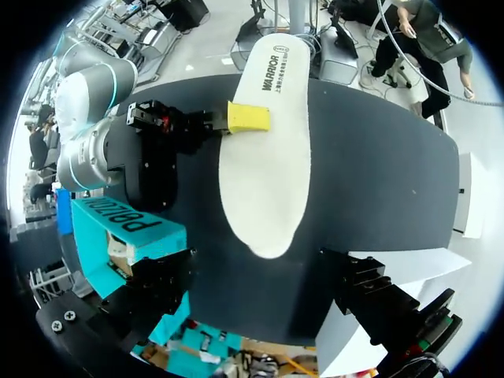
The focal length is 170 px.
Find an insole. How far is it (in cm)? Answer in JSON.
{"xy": [264, 157], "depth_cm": 14.4}
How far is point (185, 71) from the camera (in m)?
1.113
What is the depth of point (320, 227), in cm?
30.1
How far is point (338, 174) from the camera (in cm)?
28.9
